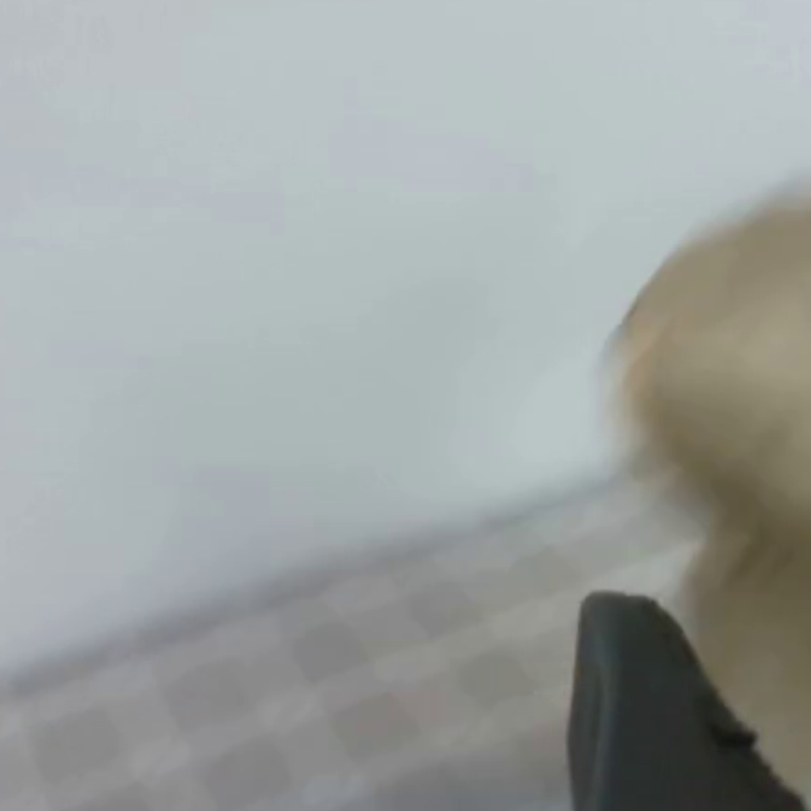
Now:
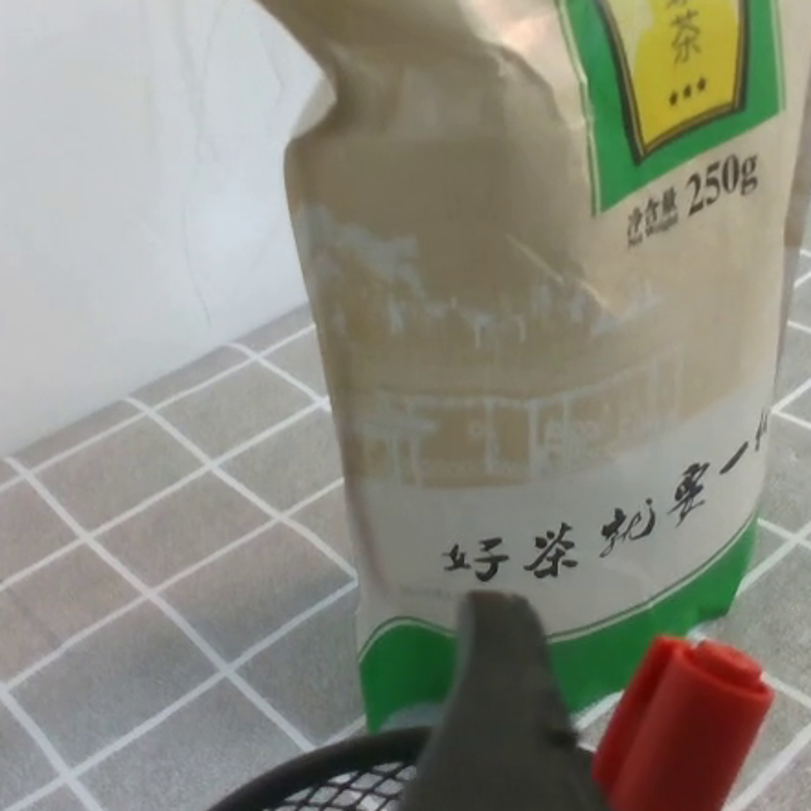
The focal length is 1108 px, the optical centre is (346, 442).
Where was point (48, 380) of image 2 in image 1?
[412, 455]
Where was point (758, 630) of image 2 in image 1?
out of view
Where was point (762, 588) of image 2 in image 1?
out of view
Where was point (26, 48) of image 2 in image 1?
[457, 188]
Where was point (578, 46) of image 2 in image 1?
out of view
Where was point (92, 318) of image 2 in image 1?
[460, 407]
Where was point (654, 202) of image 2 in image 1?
out of view
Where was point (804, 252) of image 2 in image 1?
out of view
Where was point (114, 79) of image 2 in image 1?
[526, 212]
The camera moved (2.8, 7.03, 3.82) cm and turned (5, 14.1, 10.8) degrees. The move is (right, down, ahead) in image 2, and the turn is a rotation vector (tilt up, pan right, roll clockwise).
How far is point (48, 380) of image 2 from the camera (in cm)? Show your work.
Same point in image 1: (412, 455)
Lens distortion: small
Without the rotation = (412, 455) rotated by (-5, -14.1, -10.8) degrees = (149, 566)
Shift in y = 566 - 380 = 186 px
Pixels from centre = 566 - 442 = 124 px
Depth = (focal length * move down - pixels from centre * move ahead) / shift = (1108 * 7.03 - 124 * 3.82) / 186 = (7789.24 - 473.68) / 186 = 7315.56 / 186 = 39.3 cm
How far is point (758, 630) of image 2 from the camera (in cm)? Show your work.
Same point in image 1: out of view, so can't triangulate
Depth by eye ≈ 28.9 cm
